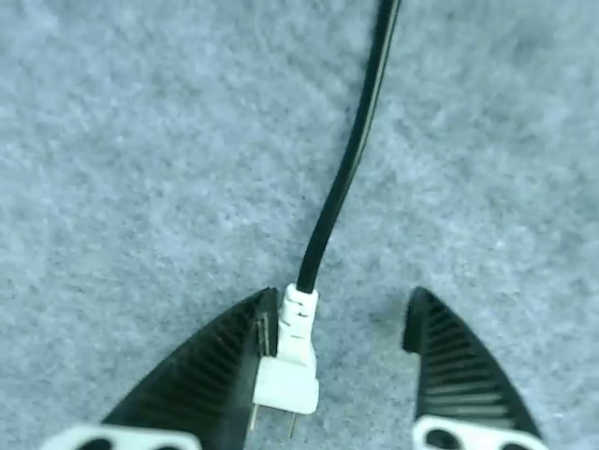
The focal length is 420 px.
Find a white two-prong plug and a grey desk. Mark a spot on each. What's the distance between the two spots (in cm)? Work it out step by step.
White two-prong plug: pixel (285, 361), depth: about 12.6 cm
Grey desk: pixel (112, 140), depth: about 12.0 cm
Offset across the image: about 8.1 cm
Depth offset = 12.6 - 12.0 = 0.6 cm
Straight-line distance = sqrt(offset across the image^2 + depth offset^2) = sqrt(8.1^2 + 0.6^2) = 8.1 cm
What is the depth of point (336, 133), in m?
0.12
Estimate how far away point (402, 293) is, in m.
0.13
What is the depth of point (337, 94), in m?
0.11
